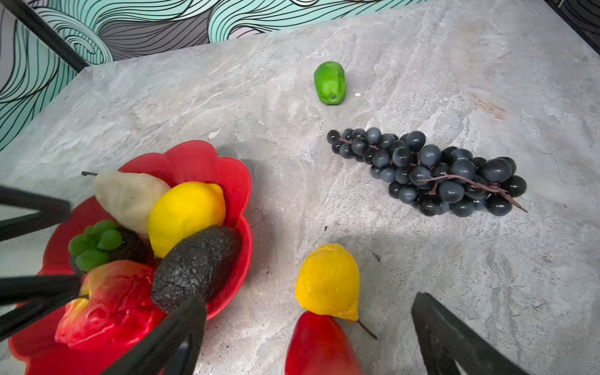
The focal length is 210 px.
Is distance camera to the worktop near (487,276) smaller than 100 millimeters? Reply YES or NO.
NO
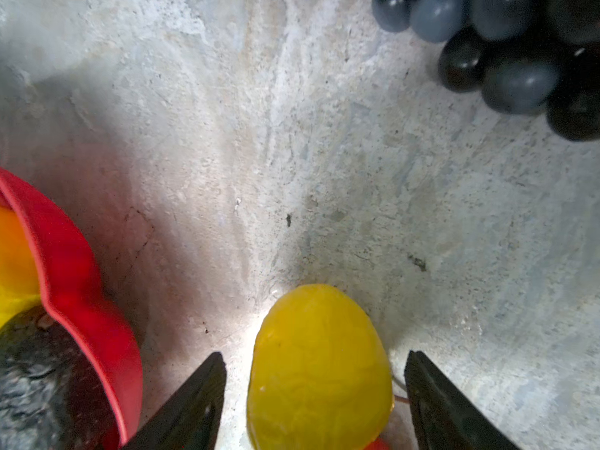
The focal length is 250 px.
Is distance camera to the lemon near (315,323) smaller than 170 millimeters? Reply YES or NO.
YES
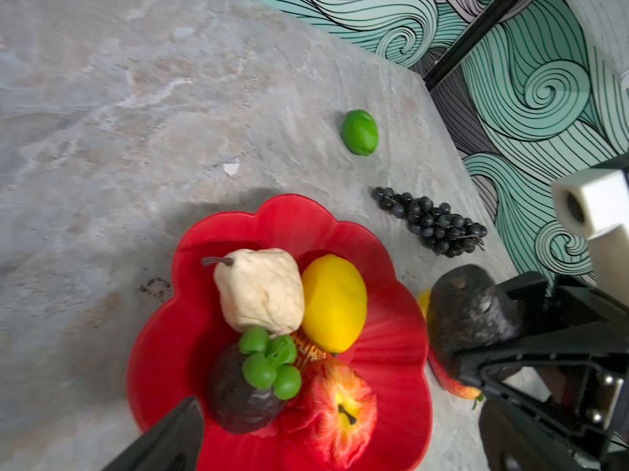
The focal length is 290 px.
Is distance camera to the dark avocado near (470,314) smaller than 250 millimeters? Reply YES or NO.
YES
